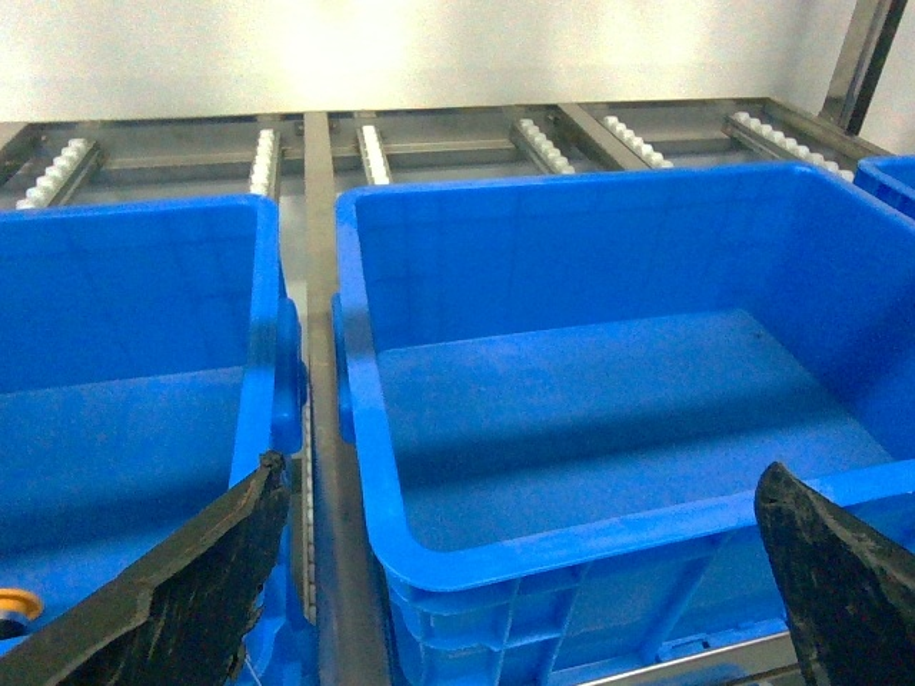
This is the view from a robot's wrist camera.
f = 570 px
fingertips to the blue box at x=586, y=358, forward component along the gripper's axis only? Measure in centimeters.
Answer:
The blue box at x=586, y=358: 39.2 centimeters.
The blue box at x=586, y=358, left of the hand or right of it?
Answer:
right
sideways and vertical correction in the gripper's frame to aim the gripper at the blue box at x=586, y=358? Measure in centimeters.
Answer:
Move the gripper 9.6 centimeters right and 19.9 centimeters down.
